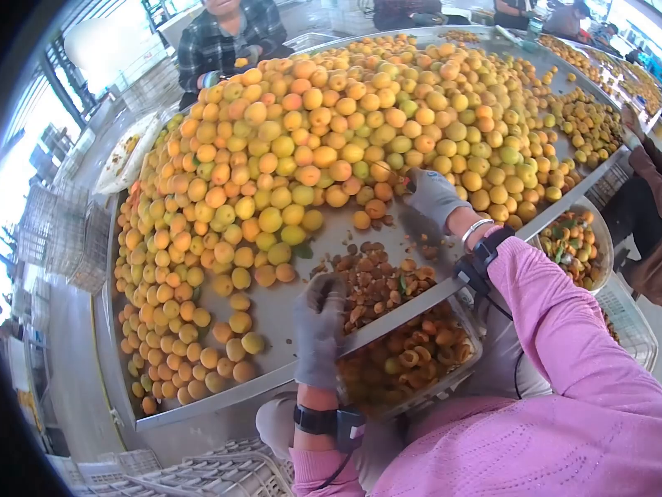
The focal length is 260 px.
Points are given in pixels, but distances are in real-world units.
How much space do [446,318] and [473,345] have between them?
4.05 inches

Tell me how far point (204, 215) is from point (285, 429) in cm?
42.2

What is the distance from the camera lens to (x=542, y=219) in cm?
37.1

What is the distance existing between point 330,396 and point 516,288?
274mm

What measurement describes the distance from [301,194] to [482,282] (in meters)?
0.363

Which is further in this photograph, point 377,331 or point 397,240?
point 397,240

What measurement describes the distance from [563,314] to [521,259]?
0.323 ft

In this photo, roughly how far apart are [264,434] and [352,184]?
1.559 ft

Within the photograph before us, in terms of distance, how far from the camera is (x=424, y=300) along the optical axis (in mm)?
382

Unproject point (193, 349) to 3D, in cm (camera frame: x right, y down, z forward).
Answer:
(-29.3, 20.3, 44.0)

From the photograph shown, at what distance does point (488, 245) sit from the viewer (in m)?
0.304

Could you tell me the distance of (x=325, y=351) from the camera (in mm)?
285

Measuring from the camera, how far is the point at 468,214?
342 millimetres

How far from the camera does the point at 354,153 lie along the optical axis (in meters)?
0.483

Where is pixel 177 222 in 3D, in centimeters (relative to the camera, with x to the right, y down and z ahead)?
(-34.3, -5.7, 48.7)

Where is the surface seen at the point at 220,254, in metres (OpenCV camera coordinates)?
(-0.217, 0.011, 0.463)

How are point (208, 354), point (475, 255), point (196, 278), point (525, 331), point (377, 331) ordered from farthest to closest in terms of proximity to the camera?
point (196, 278) > point (208, 354) > point (377, 331) > point (475, 255) > point (525, 331)

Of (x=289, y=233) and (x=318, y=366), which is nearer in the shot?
(x=318, y=366)

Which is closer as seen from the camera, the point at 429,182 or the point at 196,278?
the point at 429,182

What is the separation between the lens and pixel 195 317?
469 mm

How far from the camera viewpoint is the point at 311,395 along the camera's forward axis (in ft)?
0.899

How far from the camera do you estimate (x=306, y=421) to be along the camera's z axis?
10.54 inches

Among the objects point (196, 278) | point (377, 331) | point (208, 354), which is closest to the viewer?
point (377, 331)
